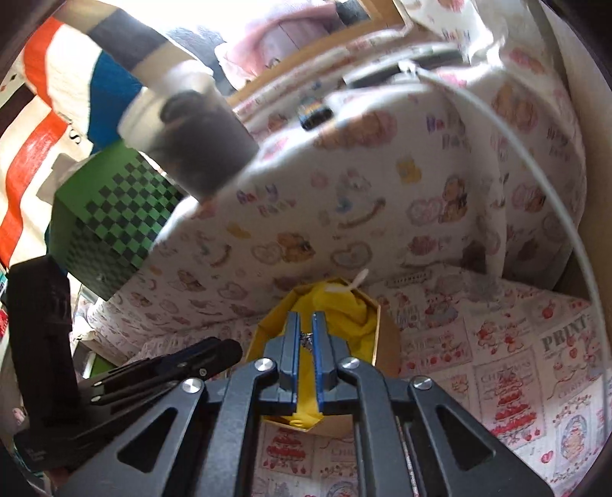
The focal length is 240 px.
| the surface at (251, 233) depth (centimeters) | 17.8 |
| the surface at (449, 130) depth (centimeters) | 10.5 |
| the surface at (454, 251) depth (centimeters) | 17.5 |
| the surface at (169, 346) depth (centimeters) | 34.0 |
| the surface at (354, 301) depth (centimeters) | 15.0 |
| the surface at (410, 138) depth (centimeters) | 11.3 |
